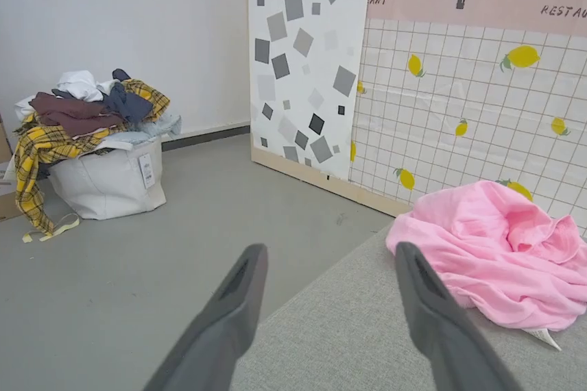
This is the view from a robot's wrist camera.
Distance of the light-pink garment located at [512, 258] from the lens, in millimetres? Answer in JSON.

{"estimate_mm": 325}

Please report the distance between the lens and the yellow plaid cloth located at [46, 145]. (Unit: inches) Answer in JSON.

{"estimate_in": 37.4}

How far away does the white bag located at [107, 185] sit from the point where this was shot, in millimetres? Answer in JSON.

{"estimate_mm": 1114}

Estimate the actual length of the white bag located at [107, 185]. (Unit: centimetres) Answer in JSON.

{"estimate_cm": 35.1}

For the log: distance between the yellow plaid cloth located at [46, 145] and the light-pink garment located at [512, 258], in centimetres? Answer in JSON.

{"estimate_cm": 118.7}

